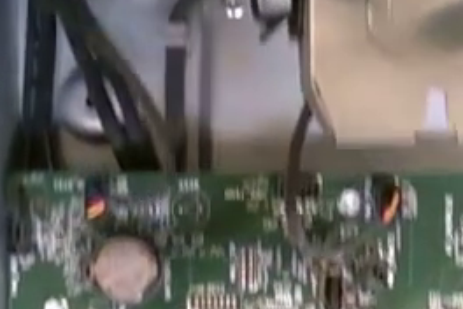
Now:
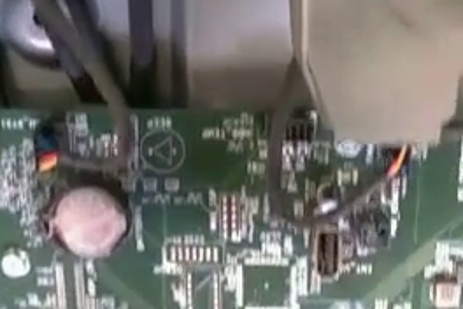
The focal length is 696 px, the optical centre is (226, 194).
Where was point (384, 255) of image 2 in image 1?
[384, 303]
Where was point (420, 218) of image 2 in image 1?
[413, 268]
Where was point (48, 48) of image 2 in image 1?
[97, 126]
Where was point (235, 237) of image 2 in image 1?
[252, 287]
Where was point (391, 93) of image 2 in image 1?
[377, 104]
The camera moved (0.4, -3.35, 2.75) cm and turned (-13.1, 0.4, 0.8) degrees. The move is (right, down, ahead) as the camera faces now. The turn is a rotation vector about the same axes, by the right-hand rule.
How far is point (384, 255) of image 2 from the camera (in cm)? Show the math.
Same point in image 1: (384, 303)
Lens distortion: small
With the camera's turn undone = (384, 303) rotated by (13.1, -0.4, -0.8) degrees = (378, 141)
Parallax in y = 141 - 255 = -114 px
Pixels from centre = 141 - 194 = -53 px
Depth = (focal length * move down - pixels from centre * move ahead) / parallax = (696 * (-3.35) - (-53) * 2.75) / (-114) = (-2331.6 - (-145.75)) / (-114) = -2185.85 / (-114) = 19.2 cm
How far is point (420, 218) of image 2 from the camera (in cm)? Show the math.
Same point in image 1: (413, 268)
Lens distortion: small
With the camera's turn undone = (413, 268) rotated by (13.1, -0.4, -0.8) degrees = (408, 106)
Parallax in y = 106 - 218 = -112 px
Pixels from centre = 106 - 194 = -88 px
Depth = (focal length * move down - pixels from centre * move ahead) / parallax = (696 * (-3.35) - (-88) * 2.75) / (-112) = (-2331.6 - (-242)) / (-112) = -2089.6 / (-112) = 18.7 cm
